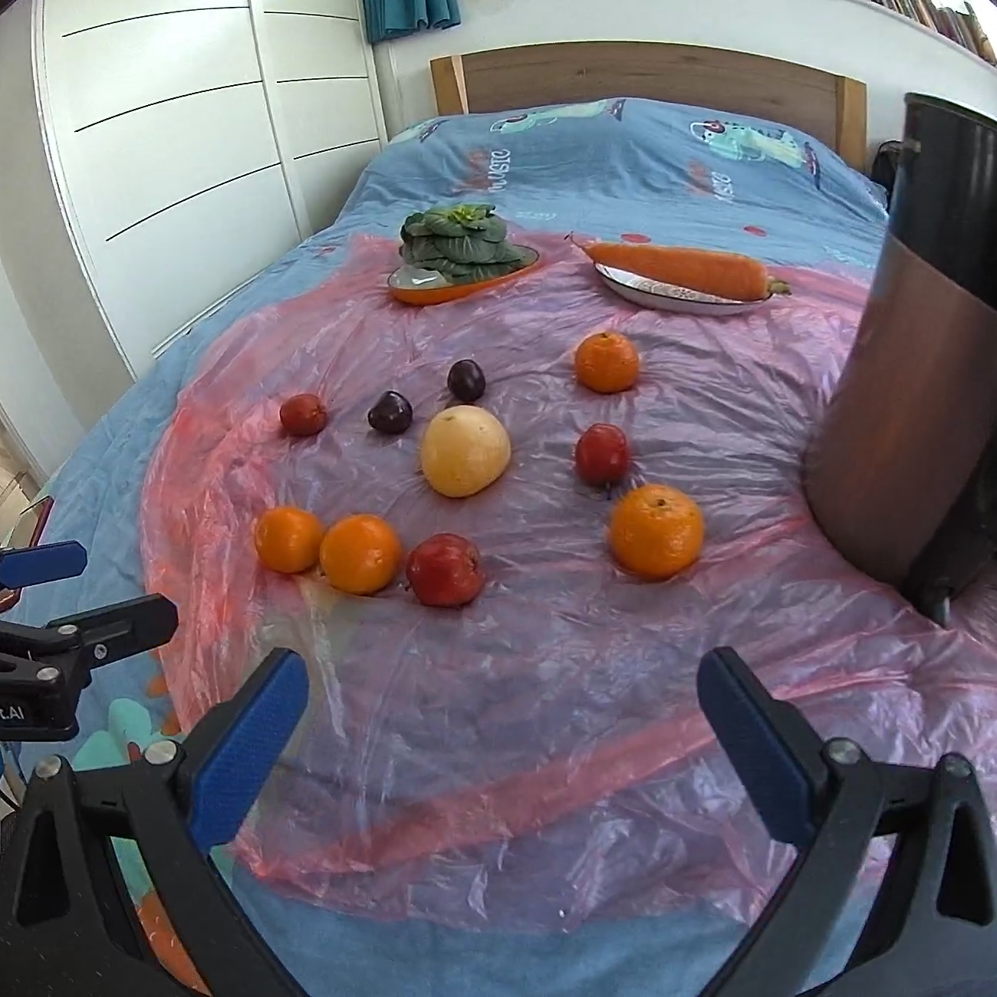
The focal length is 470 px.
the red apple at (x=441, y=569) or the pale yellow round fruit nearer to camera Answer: The red apple.
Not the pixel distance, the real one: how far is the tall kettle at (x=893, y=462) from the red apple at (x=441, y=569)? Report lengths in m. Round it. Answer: 0.22 m.
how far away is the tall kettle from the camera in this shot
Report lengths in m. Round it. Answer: 0.16 m.
